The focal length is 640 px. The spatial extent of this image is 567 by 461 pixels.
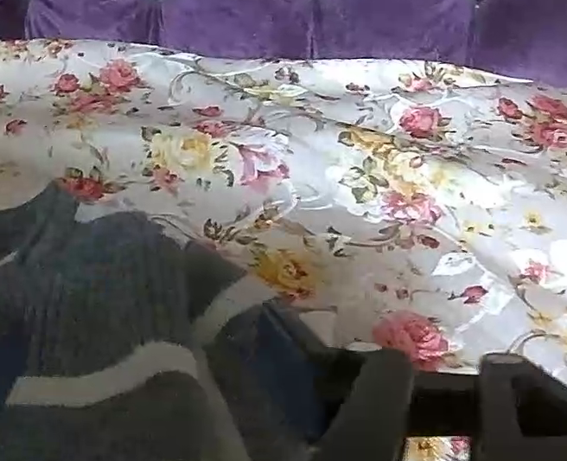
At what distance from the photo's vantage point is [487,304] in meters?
0.215

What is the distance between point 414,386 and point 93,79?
12.01 inches

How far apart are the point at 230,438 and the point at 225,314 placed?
50mm

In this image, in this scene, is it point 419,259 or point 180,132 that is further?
point 180,132

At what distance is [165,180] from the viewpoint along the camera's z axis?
10.86 inches

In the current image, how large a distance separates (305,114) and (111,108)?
0.106 metres

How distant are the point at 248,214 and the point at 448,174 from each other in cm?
8.4

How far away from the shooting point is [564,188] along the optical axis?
0.256m

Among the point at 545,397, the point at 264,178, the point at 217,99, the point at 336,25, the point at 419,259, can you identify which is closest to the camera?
the point at 545,397

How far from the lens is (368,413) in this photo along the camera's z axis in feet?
0.266

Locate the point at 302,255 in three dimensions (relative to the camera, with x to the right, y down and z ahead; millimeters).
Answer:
(7, 9, 236)

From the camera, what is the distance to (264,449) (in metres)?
0.158

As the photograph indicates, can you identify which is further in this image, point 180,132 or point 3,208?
point 180,132

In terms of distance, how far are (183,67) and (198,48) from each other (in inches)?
0.97

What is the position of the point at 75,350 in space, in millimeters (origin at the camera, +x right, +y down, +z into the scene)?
(-59, 36, 179)

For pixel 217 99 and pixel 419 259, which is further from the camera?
pixel 217 99

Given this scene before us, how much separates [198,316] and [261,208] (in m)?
0.072

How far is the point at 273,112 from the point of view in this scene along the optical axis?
303 mm

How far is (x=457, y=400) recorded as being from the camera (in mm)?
91

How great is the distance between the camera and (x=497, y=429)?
77 millimetres

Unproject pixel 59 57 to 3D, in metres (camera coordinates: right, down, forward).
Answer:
(-0.130, -0.102, 0.352)

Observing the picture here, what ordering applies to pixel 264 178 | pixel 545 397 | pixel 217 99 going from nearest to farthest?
pixel 545 397
pixel 264 178
pixel 217 99

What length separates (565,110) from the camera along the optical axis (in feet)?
1.084
